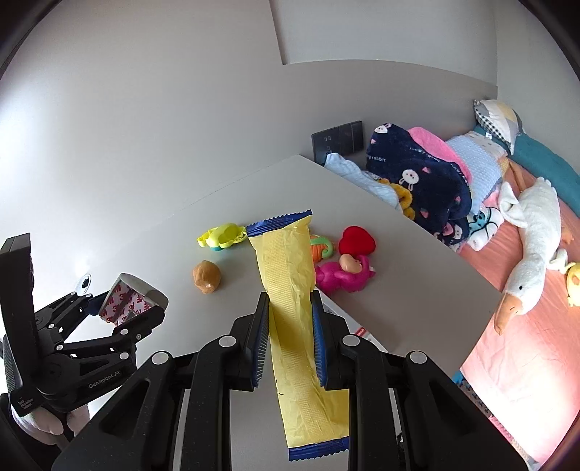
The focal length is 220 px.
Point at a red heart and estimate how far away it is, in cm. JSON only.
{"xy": [355, 242], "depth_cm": 26.8}
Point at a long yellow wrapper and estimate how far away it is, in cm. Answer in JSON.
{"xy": [315, 414], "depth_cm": 8.8}
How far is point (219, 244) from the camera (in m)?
0.295
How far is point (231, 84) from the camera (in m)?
0.324
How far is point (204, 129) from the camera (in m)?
0.356
